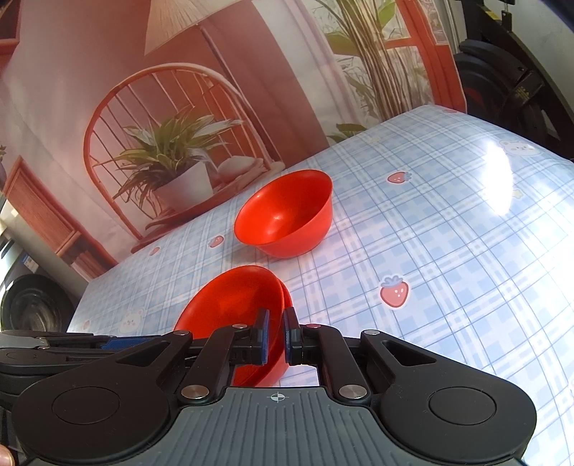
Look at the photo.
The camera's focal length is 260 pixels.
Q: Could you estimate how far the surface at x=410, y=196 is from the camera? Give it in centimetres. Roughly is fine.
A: 26
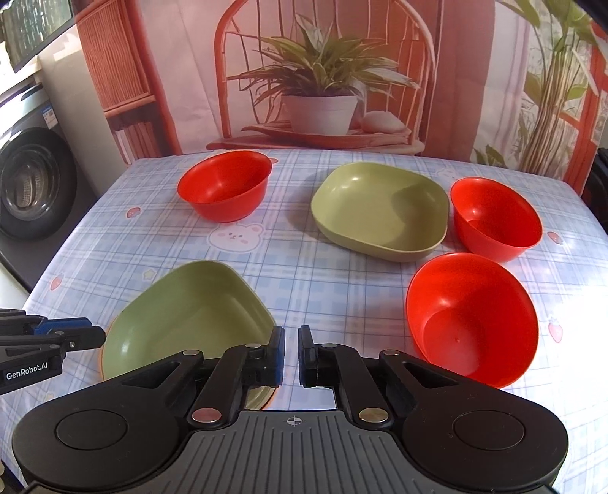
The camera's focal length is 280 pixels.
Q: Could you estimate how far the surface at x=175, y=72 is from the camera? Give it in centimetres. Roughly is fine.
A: 44
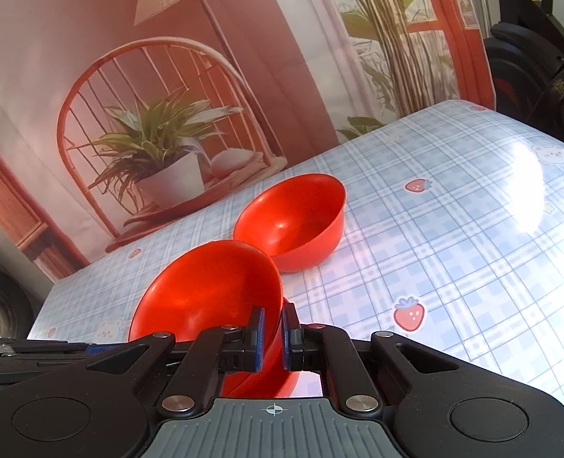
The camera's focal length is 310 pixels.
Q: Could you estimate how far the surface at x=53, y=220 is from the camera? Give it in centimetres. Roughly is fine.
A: 60
